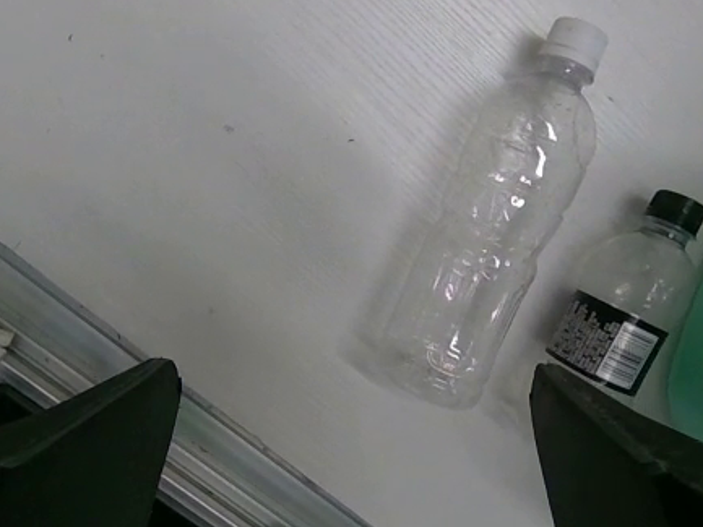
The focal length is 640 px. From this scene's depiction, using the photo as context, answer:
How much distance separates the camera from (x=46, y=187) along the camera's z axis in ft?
1.184

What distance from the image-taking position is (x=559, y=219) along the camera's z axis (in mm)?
344

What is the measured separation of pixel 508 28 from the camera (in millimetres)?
356

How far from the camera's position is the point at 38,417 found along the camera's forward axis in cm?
10.6

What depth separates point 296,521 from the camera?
0.408 metres

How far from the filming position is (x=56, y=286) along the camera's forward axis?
37.3 cm

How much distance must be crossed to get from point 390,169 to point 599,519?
0.285m

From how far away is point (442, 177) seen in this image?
14.58 inches

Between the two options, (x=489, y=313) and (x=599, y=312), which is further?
(x=489, y=313)

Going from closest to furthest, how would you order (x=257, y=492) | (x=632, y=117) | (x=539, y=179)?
(x=539, y=179) < (x=632, y=117) < (x=257, y=492)

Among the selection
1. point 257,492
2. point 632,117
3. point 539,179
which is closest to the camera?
point 539,179

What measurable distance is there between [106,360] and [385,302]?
171mm

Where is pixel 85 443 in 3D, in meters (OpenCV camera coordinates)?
(-0.044, 0.030, 0.104)

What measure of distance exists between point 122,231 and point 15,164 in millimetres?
66

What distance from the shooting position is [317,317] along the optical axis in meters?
0.382

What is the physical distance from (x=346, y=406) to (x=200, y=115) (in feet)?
0.627

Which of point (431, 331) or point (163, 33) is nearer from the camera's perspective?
point (163, 33)

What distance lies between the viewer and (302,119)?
36.1 centimetres

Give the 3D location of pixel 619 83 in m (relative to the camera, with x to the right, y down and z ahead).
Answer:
(0.154, -0.103, 0.365)

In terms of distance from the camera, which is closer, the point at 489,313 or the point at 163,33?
the point at 163,33

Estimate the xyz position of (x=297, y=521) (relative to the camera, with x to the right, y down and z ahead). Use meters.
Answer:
(-0.035, 0.169, 0.408)

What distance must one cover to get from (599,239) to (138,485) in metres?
0.327

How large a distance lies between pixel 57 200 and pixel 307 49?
16.2 cm
